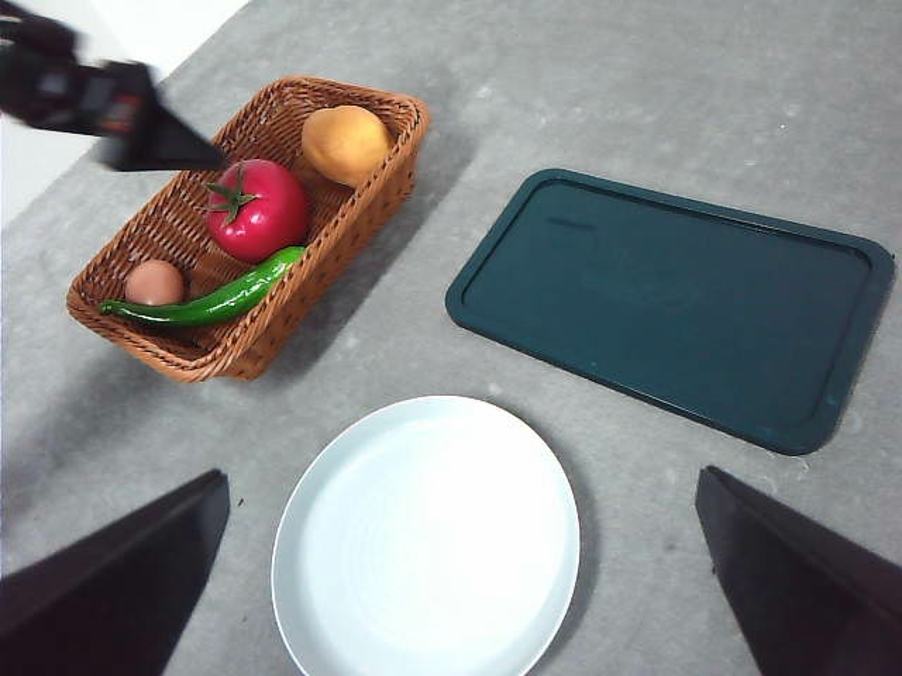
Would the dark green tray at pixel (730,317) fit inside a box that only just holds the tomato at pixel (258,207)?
No
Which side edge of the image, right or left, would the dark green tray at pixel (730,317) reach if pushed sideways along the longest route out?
Left
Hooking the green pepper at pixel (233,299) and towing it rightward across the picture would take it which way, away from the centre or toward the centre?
Toward the centre
